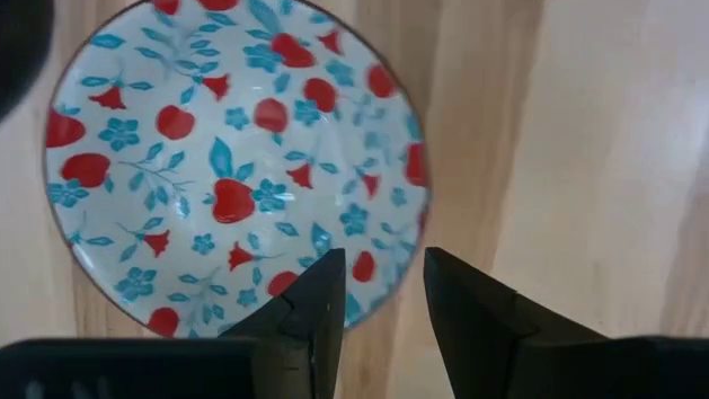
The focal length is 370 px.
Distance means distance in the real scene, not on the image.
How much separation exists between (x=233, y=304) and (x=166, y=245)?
1.43 inches

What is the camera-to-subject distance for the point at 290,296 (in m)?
0.073

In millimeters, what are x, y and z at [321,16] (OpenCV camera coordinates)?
(-9, -52, 103)

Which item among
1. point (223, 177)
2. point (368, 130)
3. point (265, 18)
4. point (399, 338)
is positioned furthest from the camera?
point (399, 338)

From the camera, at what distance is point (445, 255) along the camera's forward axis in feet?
0.326

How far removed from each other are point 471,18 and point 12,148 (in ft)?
0.683

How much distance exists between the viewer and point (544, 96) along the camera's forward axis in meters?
0.160

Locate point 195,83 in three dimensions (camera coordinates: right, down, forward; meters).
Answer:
(-0.061, -0.044, 0.139)

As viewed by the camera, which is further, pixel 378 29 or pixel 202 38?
pixel 378 29

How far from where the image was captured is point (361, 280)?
0.451 ft

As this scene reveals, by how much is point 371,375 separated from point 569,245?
0.121 m

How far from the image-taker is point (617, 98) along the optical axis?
0.528 feet

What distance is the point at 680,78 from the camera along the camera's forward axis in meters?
0.160

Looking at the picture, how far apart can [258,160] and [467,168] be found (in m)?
0.093

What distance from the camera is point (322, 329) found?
67mm

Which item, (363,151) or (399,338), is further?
(399,338)

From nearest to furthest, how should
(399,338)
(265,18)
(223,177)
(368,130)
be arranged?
(265,18) < (368,130) < (223,177) < (399,338)

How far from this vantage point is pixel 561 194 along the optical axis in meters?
0.170

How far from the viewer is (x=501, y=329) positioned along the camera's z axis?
0.063m

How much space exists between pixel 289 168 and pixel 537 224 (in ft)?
0.392

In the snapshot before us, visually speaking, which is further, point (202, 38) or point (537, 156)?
point (537, 156)

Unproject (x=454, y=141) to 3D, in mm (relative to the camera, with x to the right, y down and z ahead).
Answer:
(45, -26, 164)

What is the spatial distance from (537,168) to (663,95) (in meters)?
0.063
